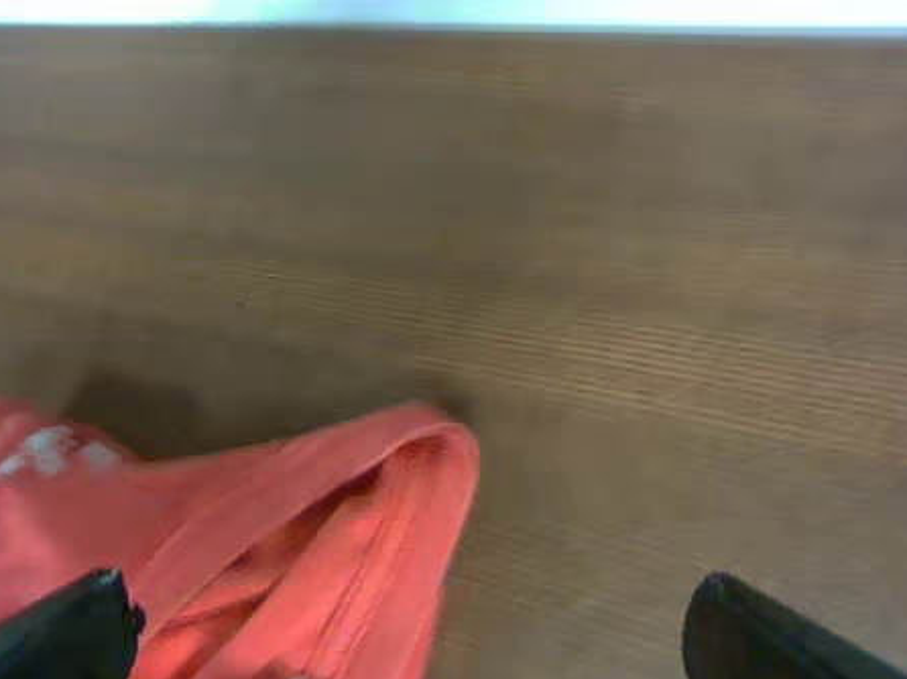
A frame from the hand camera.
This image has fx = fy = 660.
Input: What lateral offset do the fingertips have to make up to be aligned with the cloth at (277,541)?
Output: Left by 42 millimetres
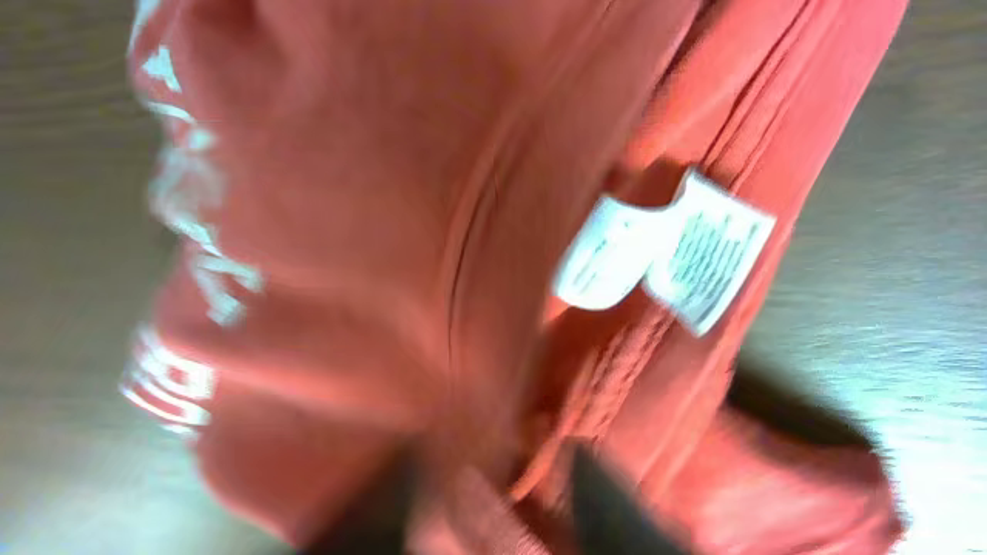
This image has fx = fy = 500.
Input: What lateral offset do the fingertips have to make up to be aligned with the cloth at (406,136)?
Output: Left by 27 millimetres
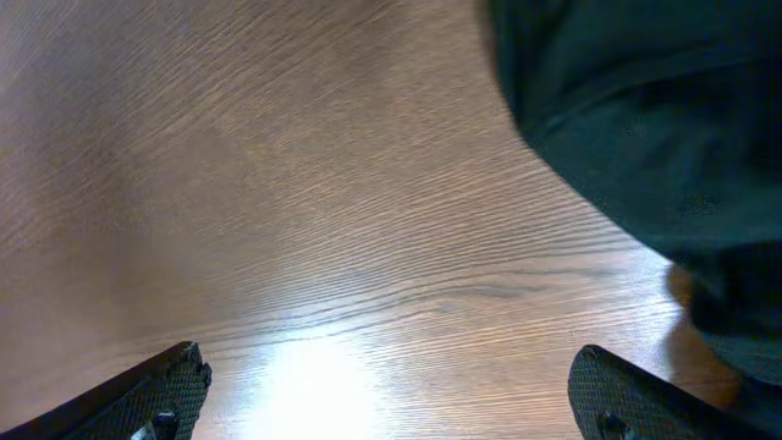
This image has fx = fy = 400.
Input: What lateral offset do the fingertips have to make up to be aligned with the black garment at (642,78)?
Output: Right by 99 millimetres
